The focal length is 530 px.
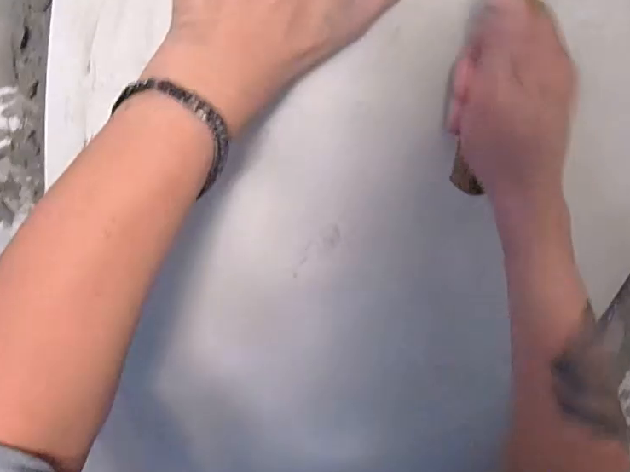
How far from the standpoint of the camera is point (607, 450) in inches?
10.63

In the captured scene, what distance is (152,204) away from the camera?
0.732 feet

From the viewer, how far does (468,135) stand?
0.30 meters

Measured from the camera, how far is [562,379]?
0.925 ft

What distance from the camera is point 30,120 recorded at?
0.959 ft

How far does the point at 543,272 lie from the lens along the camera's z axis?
28.2 centimetres

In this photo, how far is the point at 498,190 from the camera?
29.2cm

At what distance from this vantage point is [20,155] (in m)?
0.30

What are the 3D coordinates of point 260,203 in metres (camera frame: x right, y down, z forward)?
(-0.038, -0.023, 0.365)

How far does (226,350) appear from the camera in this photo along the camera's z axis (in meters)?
0.44
